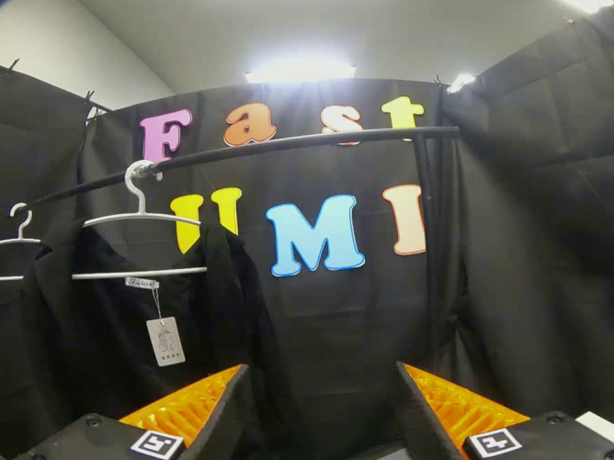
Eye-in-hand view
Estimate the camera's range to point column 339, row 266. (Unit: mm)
1021
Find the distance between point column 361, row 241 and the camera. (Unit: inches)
40.8
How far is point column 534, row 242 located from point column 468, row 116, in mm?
657
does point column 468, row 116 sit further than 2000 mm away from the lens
no
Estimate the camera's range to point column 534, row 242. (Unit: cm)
71.4
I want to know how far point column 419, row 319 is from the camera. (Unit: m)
0.988
